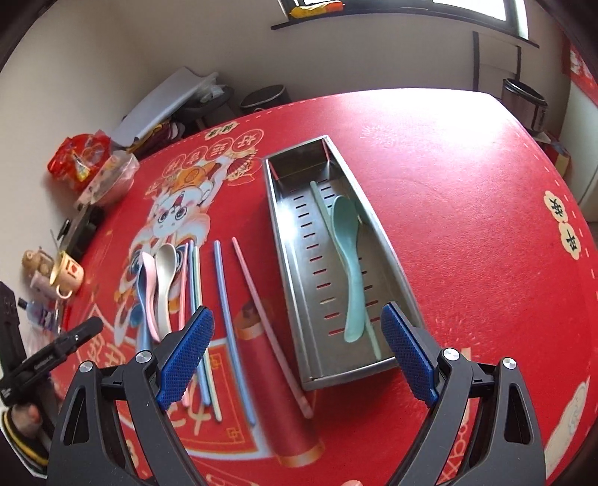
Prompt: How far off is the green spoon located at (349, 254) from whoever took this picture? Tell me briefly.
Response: 21.2 centimeters, roughly.

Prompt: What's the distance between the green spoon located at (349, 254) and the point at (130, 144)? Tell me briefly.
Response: Looks like 101.7 centimeters.

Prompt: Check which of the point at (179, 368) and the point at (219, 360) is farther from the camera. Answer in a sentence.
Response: The point at (219, 360) is farther.

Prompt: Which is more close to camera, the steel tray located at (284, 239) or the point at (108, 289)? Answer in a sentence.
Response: That's the steel tray located at (284, 239).

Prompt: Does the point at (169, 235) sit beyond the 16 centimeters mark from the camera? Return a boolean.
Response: true

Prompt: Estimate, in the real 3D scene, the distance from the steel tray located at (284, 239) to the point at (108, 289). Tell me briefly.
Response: Roughly 38.3 centimeters in a straight line.

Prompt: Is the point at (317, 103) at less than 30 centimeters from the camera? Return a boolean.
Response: false

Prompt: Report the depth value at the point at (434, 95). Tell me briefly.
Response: 34.8 centimeters, roughly.

